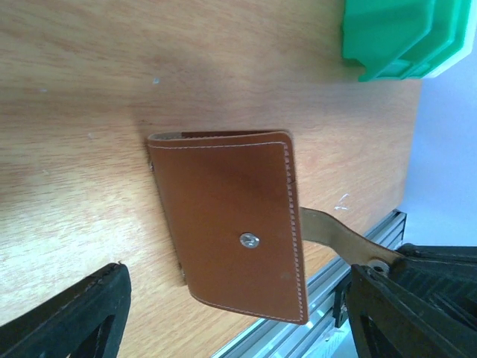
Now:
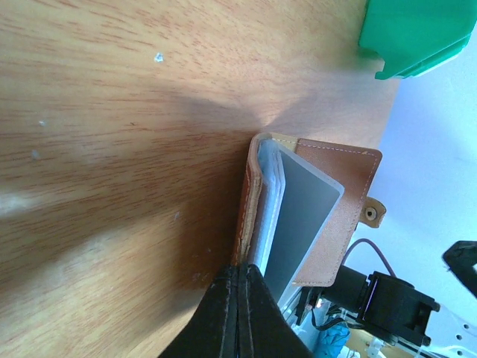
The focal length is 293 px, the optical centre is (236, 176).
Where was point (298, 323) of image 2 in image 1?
[337, 325]
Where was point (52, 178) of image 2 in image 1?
[98, 150]
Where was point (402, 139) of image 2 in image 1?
[435, 141]
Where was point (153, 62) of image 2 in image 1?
[152, 83]
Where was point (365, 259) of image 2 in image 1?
hidden
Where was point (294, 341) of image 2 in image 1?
on the gripper
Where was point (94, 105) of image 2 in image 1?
[119, 109]
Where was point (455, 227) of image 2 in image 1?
out of view
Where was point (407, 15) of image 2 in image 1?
[374, 26]
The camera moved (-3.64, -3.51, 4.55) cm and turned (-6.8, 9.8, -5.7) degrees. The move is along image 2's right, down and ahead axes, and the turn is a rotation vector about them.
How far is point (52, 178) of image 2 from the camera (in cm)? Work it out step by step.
Match in image 1: (98, 150)
Lens distortion: small
Without the rotation = (98, 150) rotated by (6.8, -9.8, 5.7) degrees = (32, 92)
Parallax in y = 92 - 178 = -86 px
Pixels from centre = 92 - 176 = -84 px
Depth = (focal length × move down - pixels from centre × move ahead) / parallax = (293 × (-3.51) - (-84) × 4.55) / (-86) = (-1028.43 - (-382.2)) / (-86) = -646.23 / (-86) = 7.5 cm
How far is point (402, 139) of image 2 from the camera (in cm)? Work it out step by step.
Match in image 1: (435, 141)
Lens distortion: small
Without the rotation = (435, 141) rotated by (6.8, -9.8, 5.7) degrees = (375, 126)
Parallax in x = 375 - 402 = -27 px
Pixels from centre = 375 - 236 = 139 px
Depth = (focal length × move right - pixels from centre × move ahead) / parallax = (293 × (-3.64) - 139 × 4.55) / (-27) = (-1066.52 - 632.45) / (-27) = -1698.97 / (-27) = 62.9 cm
